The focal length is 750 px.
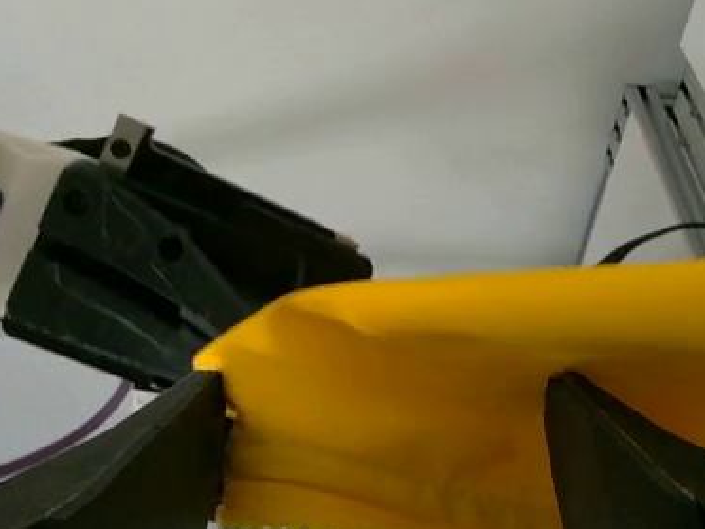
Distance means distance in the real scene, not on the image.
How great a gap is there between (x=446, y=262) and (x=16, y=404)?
2.162ft

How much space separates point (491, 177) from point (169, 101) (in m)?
0.347

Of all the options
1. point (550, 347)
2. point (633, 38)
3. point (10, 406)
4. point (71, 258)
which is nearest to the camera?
point (550, 347)

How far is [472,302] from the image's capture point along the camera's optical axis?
129 millimetres

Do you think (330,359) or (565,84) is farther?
(565,84)

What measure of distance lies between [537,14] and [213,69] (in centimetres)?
31.5

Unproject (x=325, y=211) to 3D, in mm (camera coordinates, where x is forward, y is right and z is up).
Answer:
(858, -30, 60)

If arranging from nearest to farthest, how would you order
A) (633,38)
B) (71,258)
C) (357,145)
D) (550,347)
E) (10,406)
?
(550,347) < (71,258) < (633,38) < (357,145) < (10,406)

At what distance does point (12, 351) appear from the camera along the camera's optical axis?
1.012 meters

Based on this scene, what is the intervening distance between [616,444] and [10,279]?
0.206 meters

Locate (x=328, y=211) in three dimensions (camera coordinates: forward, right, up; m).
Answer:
(0.857, -0.026, 0.060)

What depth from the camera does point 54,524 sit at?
2.99 inches

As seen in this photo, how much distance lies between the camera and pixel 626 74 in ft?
2.341

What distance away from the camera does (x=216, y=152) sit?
2.658ft

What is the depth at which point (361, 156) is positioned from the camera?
31.63 inches

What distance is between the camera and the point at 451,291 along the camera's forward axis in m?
0.131

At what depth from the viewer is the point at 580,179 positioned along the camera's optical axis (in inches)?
31.72

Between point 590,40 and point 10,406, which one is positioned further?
point 10,406

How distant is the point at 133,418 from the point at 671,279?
0.292ft

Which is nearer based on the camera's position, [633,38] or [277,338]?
[277,338]

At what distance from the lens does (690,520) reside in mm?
76

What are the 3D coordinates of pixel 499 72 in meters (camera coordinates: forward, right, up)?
(0.723, 0.144, 0.187)

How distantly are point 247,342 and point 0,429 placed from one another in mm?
1140
